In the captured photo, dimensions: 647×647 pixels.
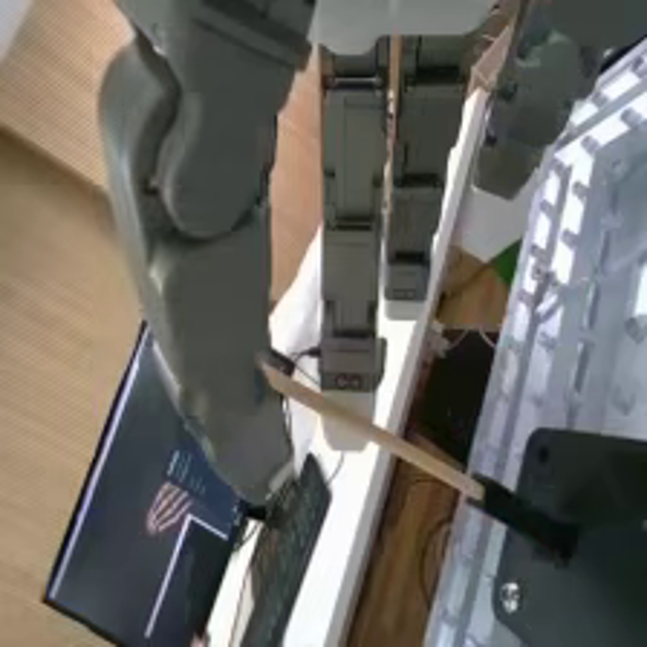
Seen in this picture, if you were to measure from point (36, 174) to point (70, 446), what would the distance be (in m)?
1.24

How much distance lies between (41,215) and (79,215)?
0.649ft

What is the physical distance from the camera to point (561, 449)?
175 mm

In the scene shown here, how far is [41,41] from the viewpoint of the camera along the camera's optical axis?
222.8 centimetres

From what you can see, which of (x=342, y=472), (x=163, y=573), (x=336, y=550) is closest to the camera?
(x=336, y=550)

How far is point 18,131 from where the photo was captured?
85.60 inches

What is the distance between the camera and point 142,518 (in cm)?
82.3

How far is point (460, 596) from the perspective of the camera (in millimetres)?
216

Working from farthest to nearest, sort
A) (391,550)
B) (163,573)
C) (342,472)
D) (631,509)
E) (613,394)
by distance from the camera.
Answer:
(391,550) > (163,573) > (342,472) > (613,394) > (631,509)

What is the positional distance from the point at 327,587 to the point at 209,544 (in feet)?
1.29

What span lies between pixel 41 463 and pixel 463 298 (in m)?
2.45

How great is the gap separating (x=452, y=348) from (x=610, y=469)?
0.86 m

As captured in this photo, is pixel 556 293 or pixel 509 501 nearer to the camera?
pixel 509 501

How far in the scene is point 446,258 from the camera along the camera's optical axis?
60.0 cm

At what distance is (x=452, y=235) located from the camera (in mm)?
601

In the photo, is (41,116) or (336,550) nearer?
(336,550)

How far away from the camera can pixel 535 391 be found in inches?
8.70

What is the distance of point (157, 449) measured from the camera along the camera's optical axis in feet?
2.73

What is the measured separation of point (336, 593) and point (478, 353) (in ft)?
1.78

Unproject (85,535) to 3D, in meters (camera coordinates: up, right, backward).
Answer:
(-0.335, -0.503, -0.814)

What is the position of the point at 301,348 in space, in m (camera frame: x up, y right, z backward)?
(-0.048, -0.063, -0.966)

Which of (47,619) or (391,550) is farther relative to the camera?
(47,619)

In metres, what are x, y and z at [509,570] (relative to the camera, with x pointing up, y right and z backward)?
(-0.086, 0.083, -0.179)
